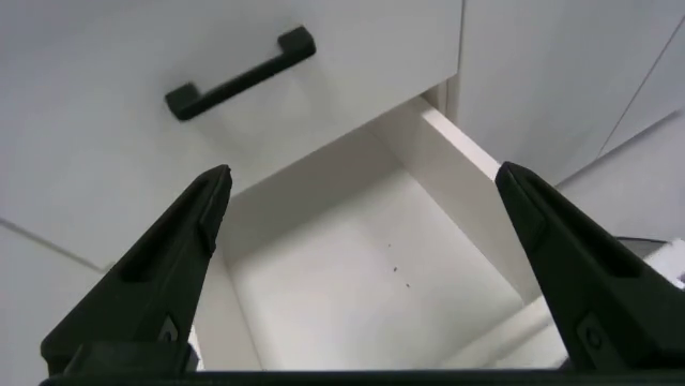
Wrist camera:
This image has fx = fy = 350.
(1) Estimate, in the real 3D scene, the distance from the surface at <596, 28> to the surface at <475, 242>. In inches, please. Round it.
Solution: Around 11 in.
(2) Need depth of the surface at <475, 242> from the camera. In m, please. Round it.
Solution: Around 0.42 m.
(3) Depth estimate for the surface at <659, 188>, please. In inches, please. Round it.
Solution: Around 30 in.
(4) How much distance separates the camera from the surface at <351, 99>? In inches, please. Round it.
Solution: Around 12 in.
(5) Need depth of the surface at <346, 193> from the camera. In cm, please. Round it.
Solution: Around 50 cm.
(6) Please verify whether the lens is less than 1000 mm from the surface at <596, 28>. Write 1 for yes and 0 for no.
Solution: 1
